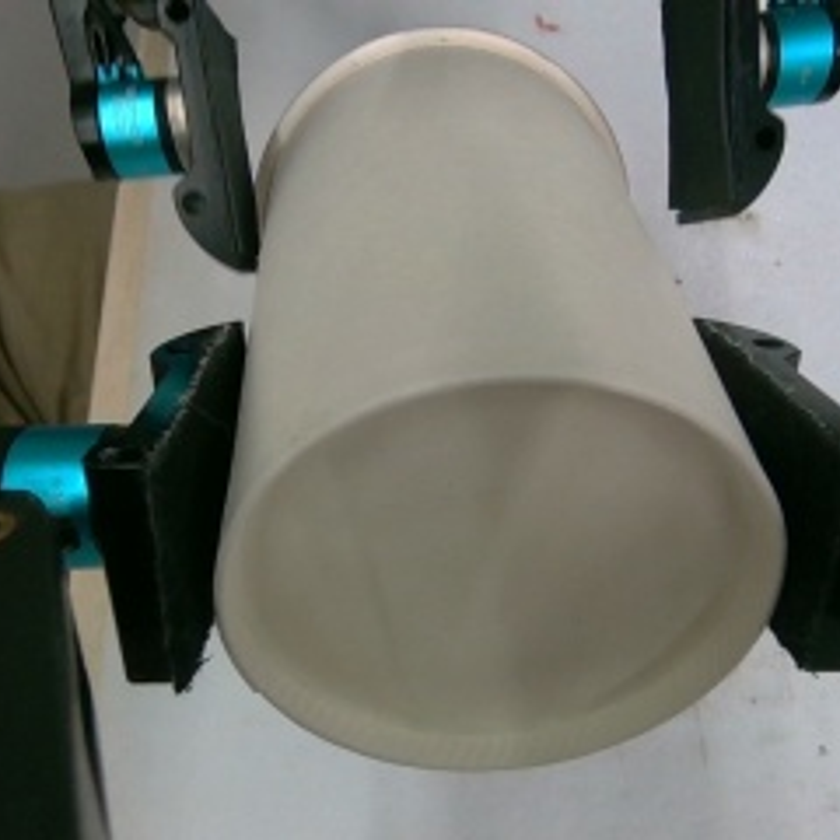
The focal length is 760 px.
**Question:** In this picture, how far from the camera is the white paper cup at pixel x=495, y=586?
**Answer:** 8.1 centimetres.

**Question:** How wide does the white paper cup at pixel x=495, y=586 measure?
**Answer:** 5.0 centimetres.

**Question:** How long is the white paper cup at pixel x=495, y=586 physically?
**Answer:** 10.1 centimetres.

